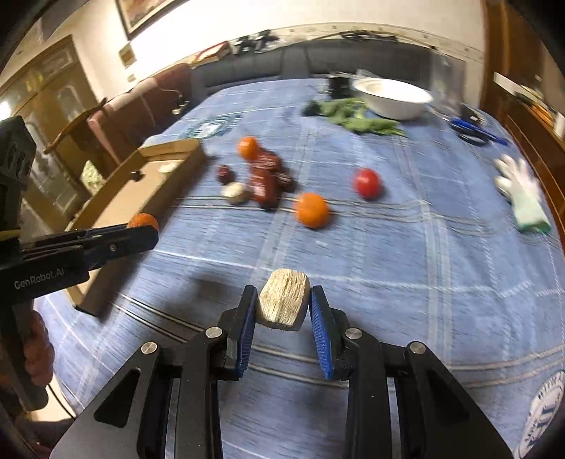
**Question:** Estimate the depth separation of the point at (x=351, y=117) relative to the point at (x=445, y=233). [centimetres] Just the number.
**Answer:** 17.2

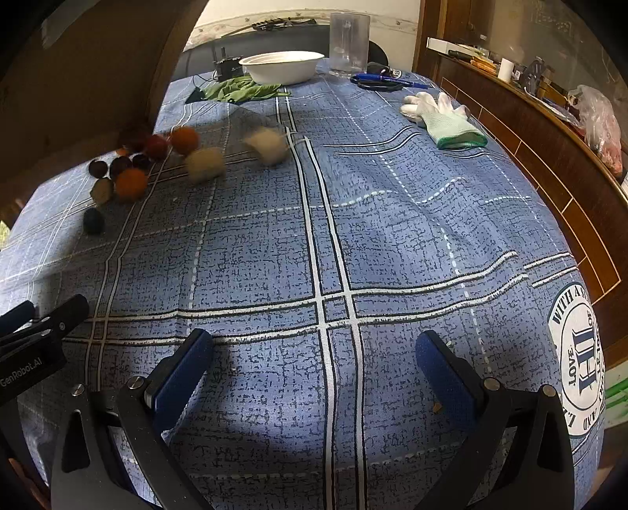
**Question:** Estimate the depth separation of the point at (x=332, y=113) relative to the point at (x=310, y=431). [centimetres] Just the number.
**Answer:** 16.3

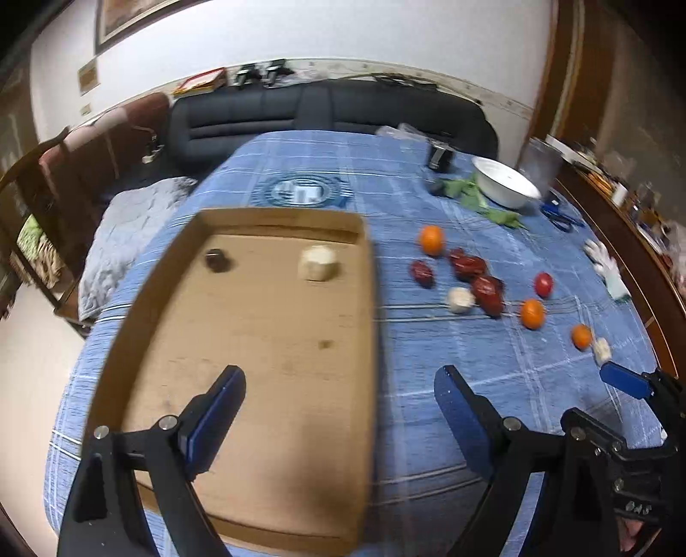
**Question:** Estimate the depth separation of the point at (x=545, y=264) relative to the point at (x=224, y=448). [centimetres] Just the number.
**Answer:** 13.7

